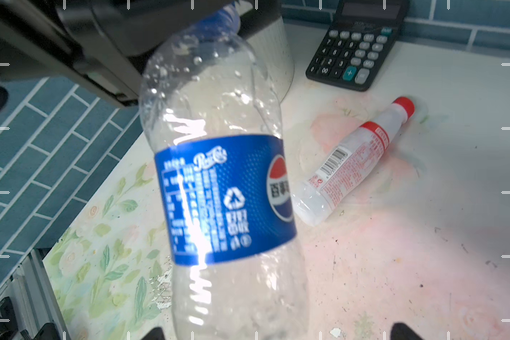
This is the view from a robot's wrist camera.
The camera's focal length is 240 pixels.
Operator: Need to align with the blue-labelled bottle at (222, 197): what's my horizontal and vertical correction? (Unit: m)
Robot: 0.02 m left and 0.05 m up.
